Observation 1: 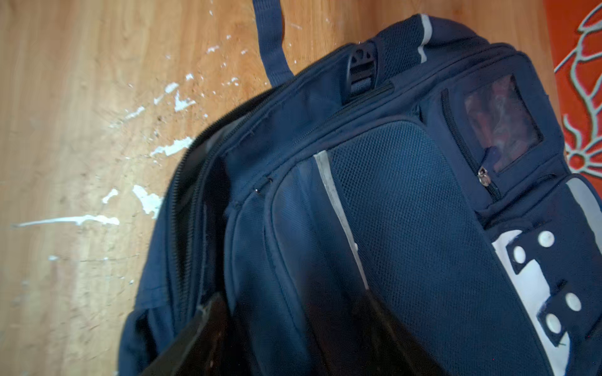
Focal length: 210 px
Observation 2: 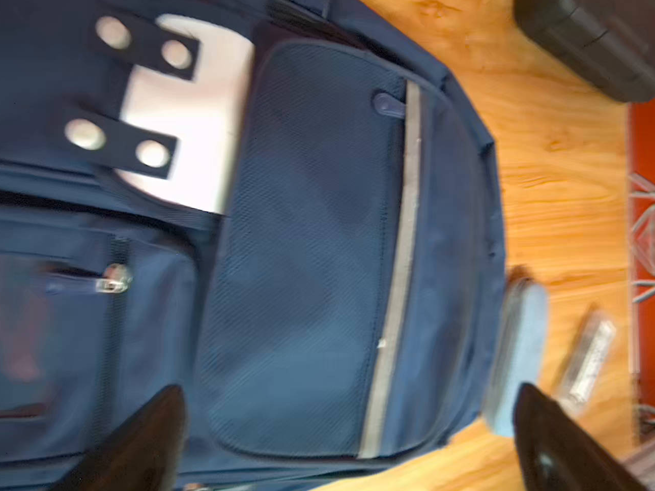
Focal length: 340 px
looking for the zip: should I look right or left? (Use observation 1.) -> right
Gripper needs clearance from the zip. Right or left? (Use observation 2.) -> right
